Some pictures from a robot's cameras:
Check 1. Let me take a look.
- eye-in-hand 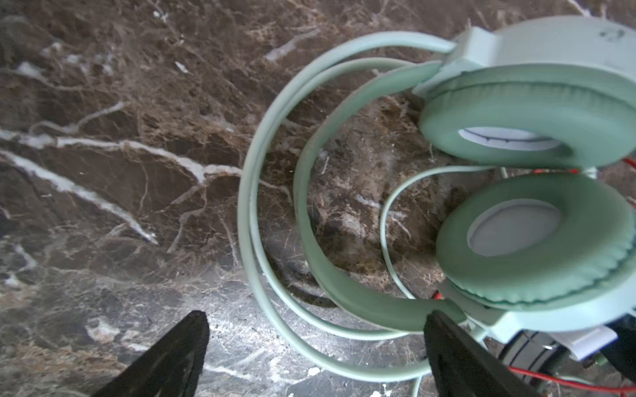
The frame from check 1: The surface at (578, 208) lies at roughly 11.9cm from the camera.
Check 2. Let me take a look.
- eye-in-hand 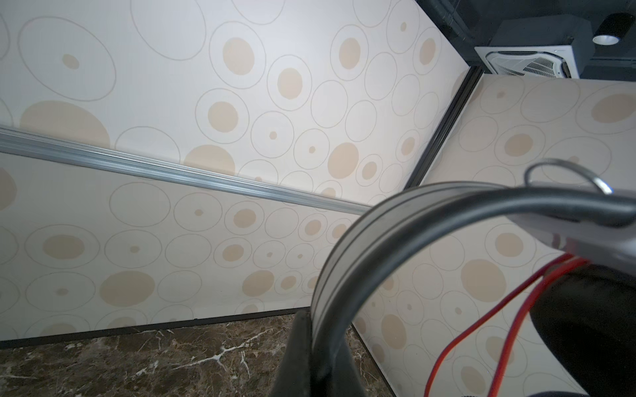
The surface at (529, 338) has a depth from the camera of 52.1cm.
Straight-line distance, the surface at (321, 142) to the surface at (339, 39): 21.6cm.
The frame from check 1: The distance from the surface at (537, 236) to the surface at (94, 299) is 25.7cm.
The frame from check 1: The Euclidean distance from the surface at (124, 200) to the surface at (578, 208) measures 25.0cm.
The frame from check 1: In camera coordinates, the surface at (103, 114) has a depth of 12.2cm.
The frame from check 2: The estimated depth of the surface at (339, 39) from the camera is 49.1cm.
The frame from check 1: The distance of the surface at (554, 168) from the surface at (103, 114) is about 27.5cm.
